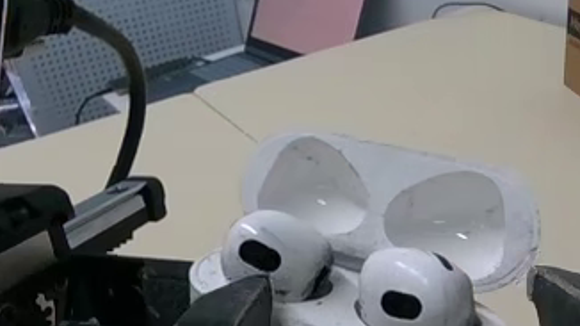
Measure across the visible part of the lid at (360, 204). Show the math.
Physical size ≈ 5.5 cm
Edges: (245, 180), (537, 241)
Size in the image = √((537 - 245)² + (241 - 180)²) = 298 px
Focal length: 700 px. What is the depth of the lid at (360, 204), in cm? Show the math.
Distance from the camera = focal length × physical size / size in the image = 700 × 5.5 / 298 = 12.9 cm
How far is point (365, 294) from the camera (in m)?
0.107
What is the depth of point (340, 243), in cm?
11.9
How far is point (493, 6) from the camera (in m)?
0.900
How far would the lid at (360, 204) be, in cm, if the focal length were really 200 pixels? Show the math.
Distance from the camera = focal length × physical size / size in the image = 200 × 5.5 / 298 = 3.7 cm
